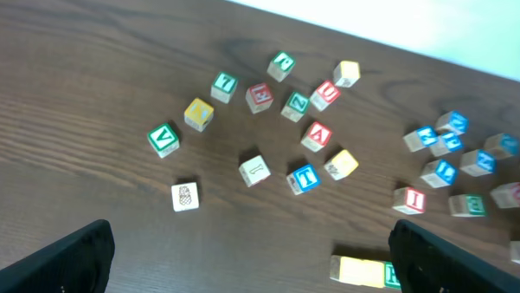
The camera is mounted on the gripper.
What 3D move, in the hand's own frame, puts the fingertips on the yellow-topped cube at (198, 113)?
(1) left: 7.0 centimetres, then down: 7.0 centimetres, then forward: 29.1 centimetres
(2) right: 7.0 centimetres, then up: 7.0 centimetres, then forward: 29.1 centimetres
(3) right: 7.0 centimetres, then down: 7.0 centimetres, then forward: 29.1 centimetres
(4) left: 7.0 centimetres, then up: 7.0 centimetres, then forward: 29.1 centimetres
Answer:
1
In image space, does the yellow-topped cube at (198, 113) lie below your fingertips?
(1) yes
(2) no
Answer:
2
